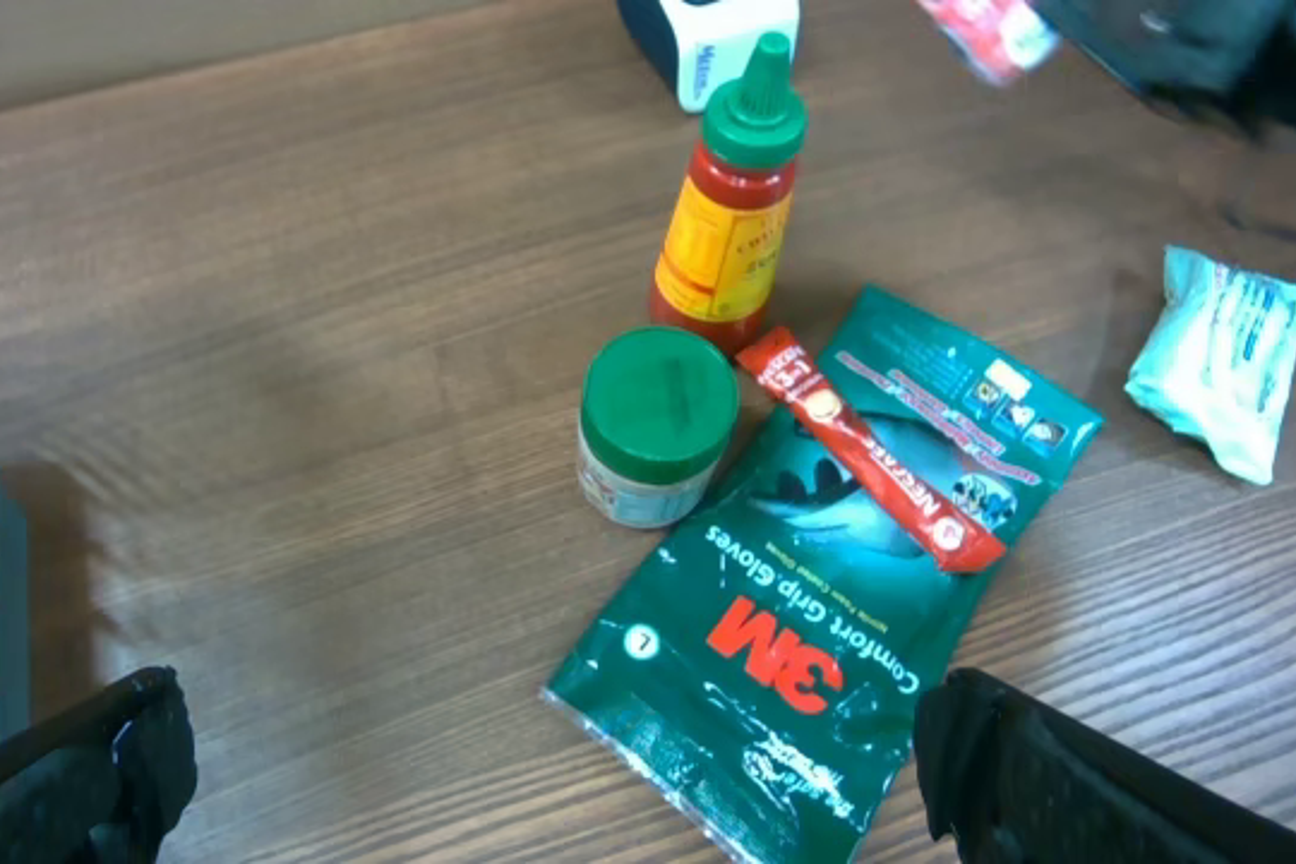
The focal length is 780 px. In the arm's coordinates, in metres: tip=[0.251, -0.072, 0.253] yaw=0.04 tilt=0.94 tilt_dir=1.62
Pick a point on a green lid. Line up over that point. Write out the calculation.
Green lid: pixel (663, 394)
Spot straight below the gripper: (567, 801)
Error right in the image ~ 0.039 m
Error up in the image ~ 0.152 m
Image right, in the arm's axes = (cos(yaw), sin(yaw)) = (cos(0.04), sin(0.04)) = (0.999, 0.040)
Image up, in the arm's axes = (-sin(yaw), cos(yaw)) = (-0.040, 0.999)
Move = error right * image right + error up * image up = 0.039 * (0.999, 0.040) + 0.152 * (-0.040, 0.999) = (0.033, 0.153) m
Target = tip + move = (0.251, -0.072) + (0.033, 0.153) = (0.284, 0.081) m
Length of the move = sqrt(0.033**2 + 0.153**2) = 0.157 m
Lined up to begin with (within 0.02 m)? 0.157 >= 0.02, so no
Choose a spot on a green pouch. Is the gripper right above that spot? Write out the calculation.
Green pouch: pixel (752, 663)
Spot straight below the gripper: (567, 801)
Error right in the image ~ 0.081 m
Error up in the image ~ 0.056 m
Image right, in the arm's axes = (cos(yaw), sin(yaw)) = (cos(0.04), sin(0.04)) = (0.999, 0.040)
Image up, in the arm's axes = (-sin(yaw), cos(yaw)) = (-0.040, 0.999)
Move = error right * image right + error up * image up = 0.081 * (0.999, 0.040) + 0.056 * (-0.040, 0.999) = (0.079, 0.059) m
Target = tip + move = (0.251, -0.072) + (0.079, 0.059) = (0.330, -0.013) m
Length of the move = sqrt(0.079**2 + 0.059**2) = 0.099 m
Lined up (within 0.02 m)? 0.099 >= 0.02, so no
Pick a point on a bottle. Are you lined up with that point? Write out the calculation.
Bottle: pixel (716, 267)
Spot straight below the gripper: (567, 801)
Error right in the image ~ 0.067 m
Error up in the image ~ 0.220 m
Image right, in the arm's axes = (cos(yaw), sin(yaw)) = (cos(0.04), sin(0.04)) = (0.999, 0.040)
Image up, in the arm's axes = (-sin(yaw), cos(yaw)) = (-0.040, 0.999)
Move = error right * image right + error up * image up = 0.067 * (0.999, 0.040) + 0.220 * (-0.040, 0.999) = (0.058, 0.222) m
Target = tip + move = (0.251, -0.072) + (0.058, 0.222) = (0.309, 0.150) m
Length of the move = sqrt(0.058**2 + 0.222**2) = 0.229 m
Lined up (within 0.02 m)? 0.229 >= 0.02, so no
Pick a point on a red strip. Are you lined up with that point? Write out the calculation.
Red strip: pixel (951, 536)
Spot straight below the gripper: (567, 801)
Error right in the image ~ 0.182 m
Error up in the image ~ 0.115 m
Image right, in the arm's axes = (cos(yaw), sin(yaw)) = (cos(0.04), sin(0.04)) = (0.999, 0.040)
Image up, in the arm's axes = (-sin(yaw), cos(yaw)) = (-0.040, 0.999)
Move = error right * image right + error up * image up = 0.182 * (0.999, 0.040) + 0.115 * (-0.040, 0.999) = (0.177, 0.122) m
Target = tip + move = (0.251, -0.072) + (0.177, 0.122) = (0.428, 0.050) m
Length of the move = sqrt(0.177**2 + 0.122**2) = 0.215 m
Lined up (within 0.02 m)? 0.215 >= 0.02, so no
